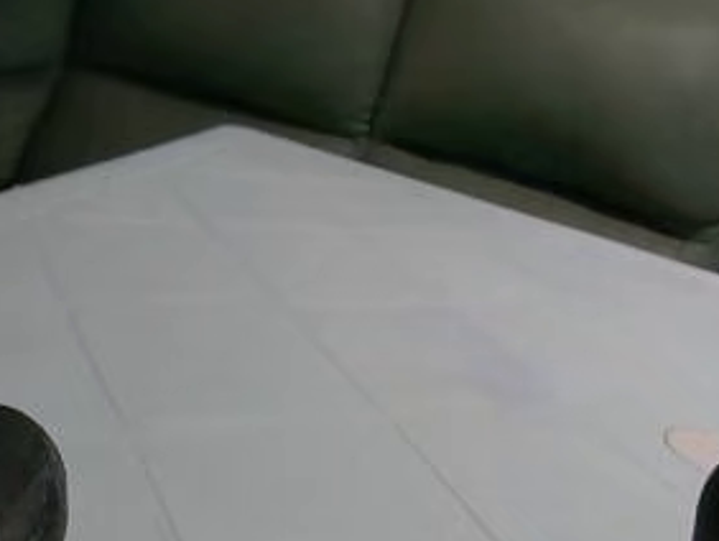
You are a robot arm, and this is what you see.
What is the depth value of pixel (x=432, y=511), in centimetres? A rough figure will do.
35 cm

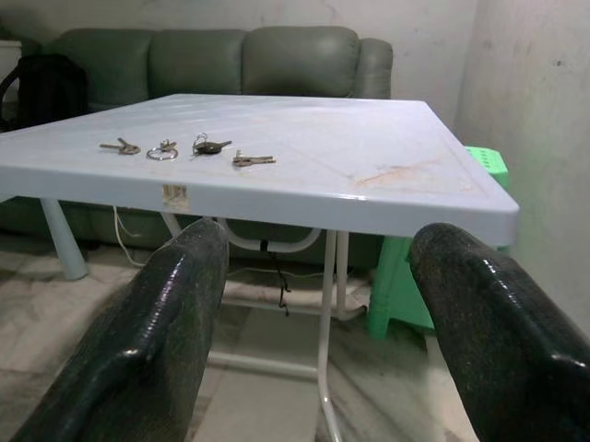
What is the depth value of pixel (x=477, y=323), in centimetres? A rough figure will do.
7 cm

